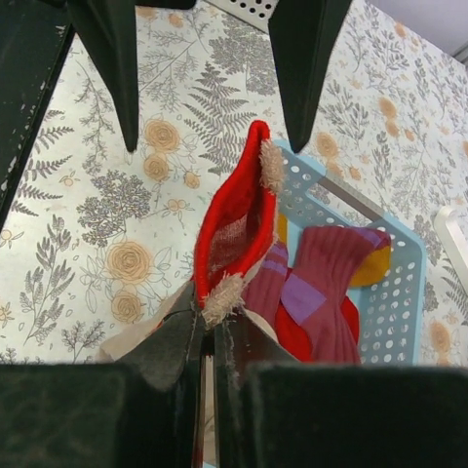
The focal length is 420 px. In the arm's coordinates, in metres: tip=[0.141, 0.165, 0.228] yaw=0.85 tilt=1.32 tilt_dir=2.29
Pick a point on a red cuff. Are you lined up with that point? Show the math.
Red cuff: at (237, 219)
Where the gripper would land if it went straight down: (209, 290)
Gap right in the picture ≈ -0.002 m
Gap up in the picture ≈ 0.017 m
Picture right, in the arm's axes = (cos(yaw), sin(yaw)) = (cos(0.85), sin(0.85)) = (0.660, 0.751)
Picture up, in the arm's axes = (-sin(yaw), cos(yaw)) = (-0.751, 0.660)
Move = gap right × picture right + gap up × picture up = -0.002 × (0.660, 0.751) + 0.017 × (-0.751, 0.660) = (-0.014, 0.010) m
Target = tip + move = (0.141, 0.165) + (-0.014, 0.010) = (0.127, 0.175) m
Distance to move = √((-0.014)² + 0.010²) = 0.017 m
Lined up (within 0.02 m)? 0.017 < 0.02, so yes
